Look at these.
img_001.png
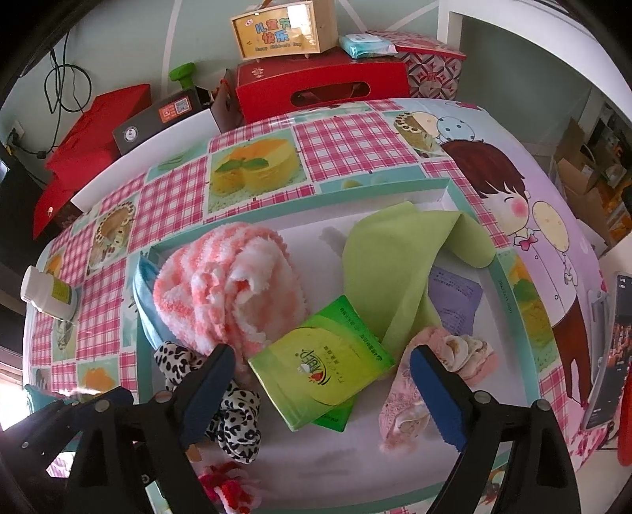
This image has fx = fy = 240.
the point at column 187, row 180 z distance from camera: 269 mm.
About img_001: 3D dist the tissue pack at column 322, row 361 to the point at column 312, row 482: 105 mm.
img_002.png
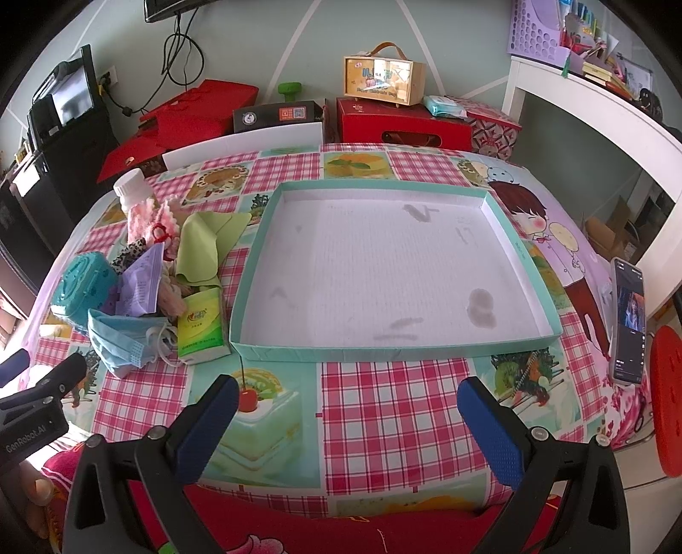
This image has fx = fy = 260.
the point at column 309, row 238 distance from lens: 288 mm.
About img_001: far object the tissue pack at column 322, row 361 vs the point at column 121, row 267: The point at column 121, row 267.
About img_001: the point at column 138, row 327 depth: 160 mm.
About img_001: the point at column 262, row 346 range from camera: 126 mm.
